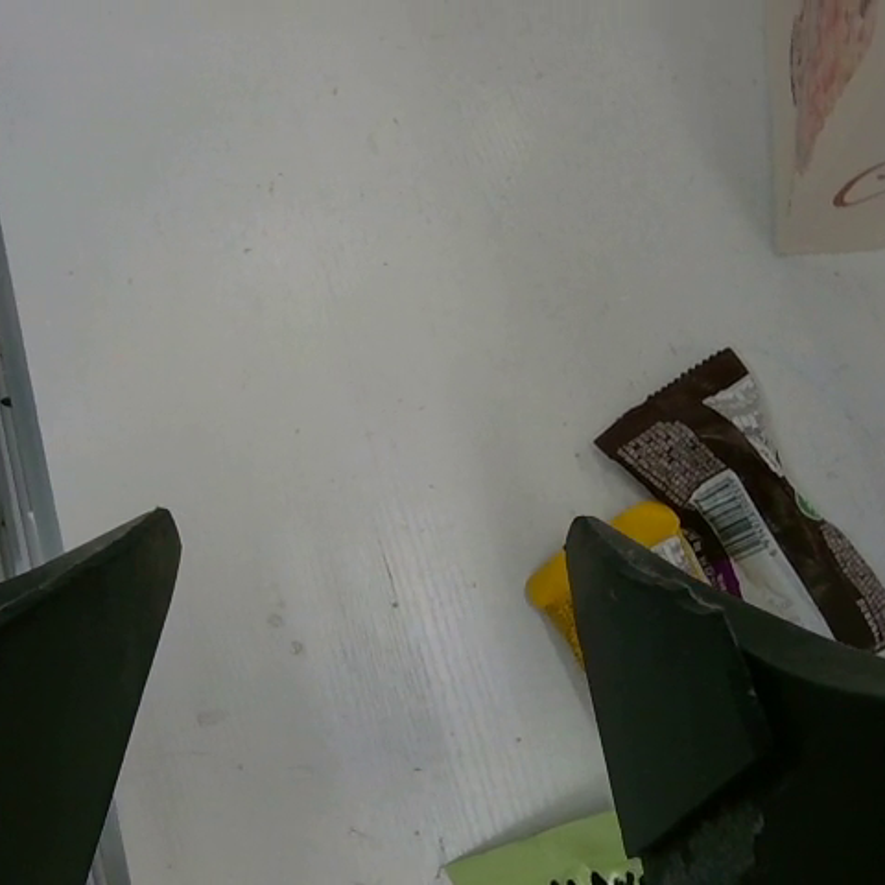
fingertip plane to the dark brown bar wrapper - 8.6 cm
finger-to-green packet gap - 18.0 cm
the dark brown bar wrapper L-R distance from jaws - 11.1 cm right
